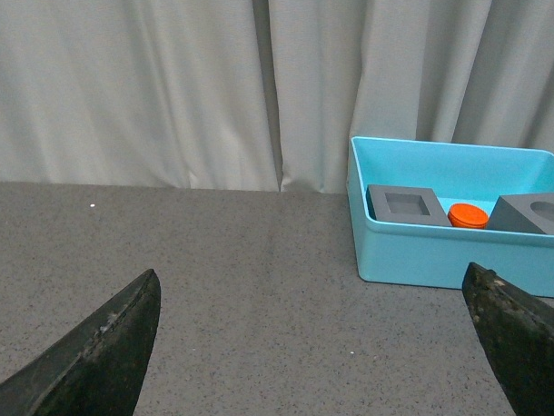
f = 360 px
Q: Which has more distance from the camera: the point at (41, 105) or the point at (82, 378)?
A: The point at (41, 105) is the farther one.
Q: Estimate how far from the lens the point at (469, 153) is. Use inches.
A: 23.8 inches or so.
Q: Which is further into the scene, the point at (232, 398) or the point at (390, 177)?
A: I'd go with the point at (390, 177).
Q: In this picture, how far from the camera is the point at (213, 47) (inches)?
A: Its depth is about 21.0 inches.
